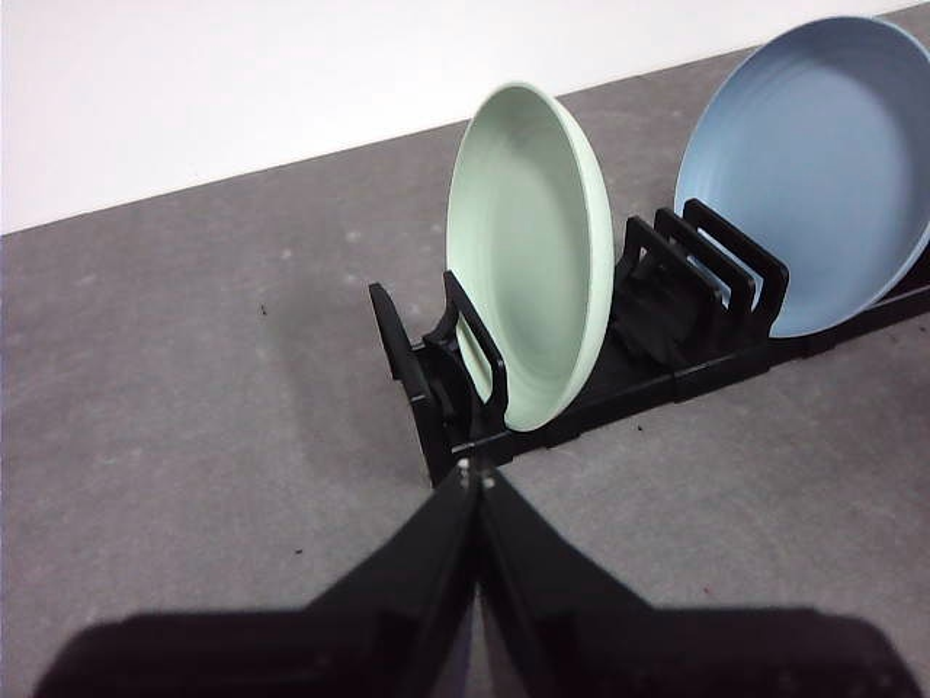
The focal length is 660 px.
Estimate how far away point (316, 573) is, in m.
0.373
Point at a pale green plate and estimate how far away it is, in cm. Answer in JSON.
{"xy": [528, 233], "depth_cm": 40.9}
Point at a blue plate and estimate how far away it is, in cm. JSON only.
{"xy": [808, 151], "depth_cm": 44.5}
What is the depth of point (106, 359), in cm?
53.9
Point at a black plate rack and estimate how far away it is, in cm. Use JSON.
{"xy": [689, 326], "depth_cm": 43.7}
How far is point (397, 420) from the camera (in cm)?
45.2
